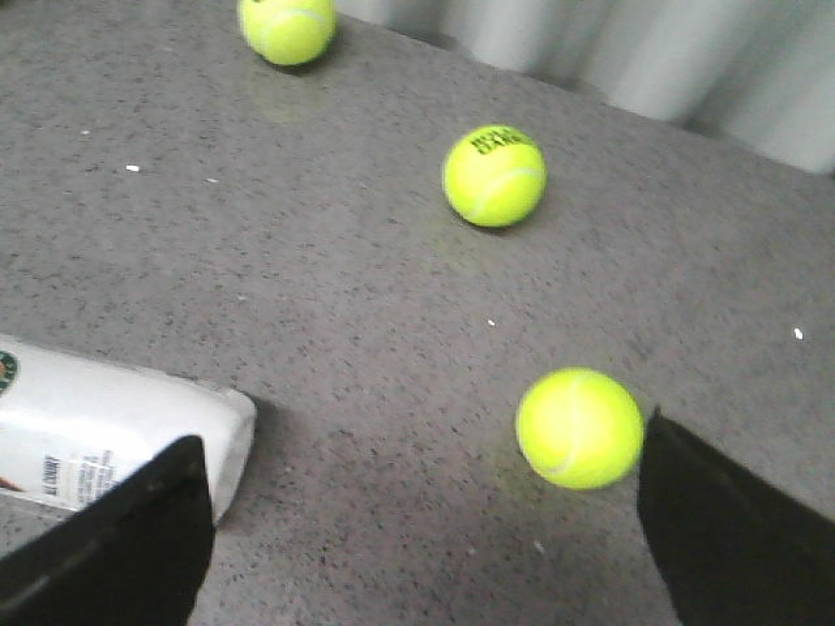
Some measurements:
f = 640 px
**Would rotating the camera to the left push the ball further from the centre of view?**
Yes

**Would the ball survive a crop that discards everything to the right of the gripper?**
No

